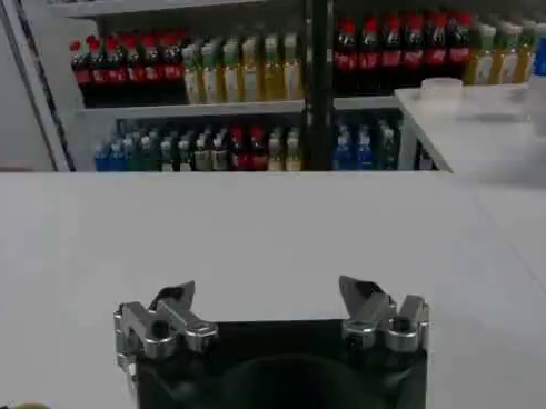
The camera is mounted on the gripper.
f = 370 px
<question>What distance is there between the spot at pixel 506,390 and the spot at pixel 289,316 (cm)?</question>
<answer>17.6</answer>
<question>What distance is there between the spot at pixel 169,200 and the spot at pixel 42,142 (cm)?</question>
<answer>208.1</answer>
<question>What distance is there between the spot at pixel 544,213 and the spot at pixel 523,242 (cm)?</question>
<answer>8.7</answer>
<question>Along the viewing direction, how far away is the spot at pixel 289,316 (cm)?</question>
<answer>34.6</answer>
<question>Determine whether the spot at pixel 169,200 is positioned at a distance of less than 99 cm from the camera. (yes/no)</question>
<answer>Yes</answer>
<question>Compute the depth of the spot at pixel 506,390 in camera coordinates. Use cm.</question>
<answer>27.3</answer>
